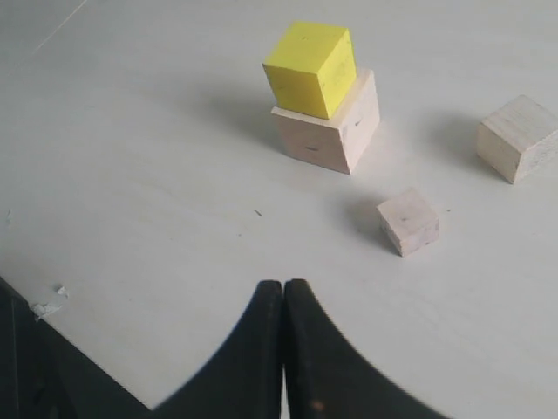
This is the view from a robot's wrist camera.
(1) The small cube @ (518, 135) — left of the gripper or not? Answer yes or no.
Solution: No
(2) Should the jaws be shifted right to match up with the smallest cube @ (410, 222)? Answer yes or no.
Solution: Yes
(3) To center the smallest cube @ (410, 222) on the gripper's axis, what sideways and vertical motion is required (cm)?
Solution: right by 11.8, then down by 8.3
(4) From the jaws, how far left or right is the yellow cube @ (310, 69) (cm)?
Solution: right by 3.1
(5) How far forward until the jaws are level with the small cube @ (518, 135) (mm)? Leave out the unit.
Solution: 272
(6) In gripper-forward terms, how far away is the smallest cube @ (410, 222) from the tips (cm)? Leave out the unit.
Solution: 24.6
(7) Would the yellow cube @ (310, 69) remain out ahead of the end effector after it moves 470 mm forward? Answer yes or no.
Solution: No
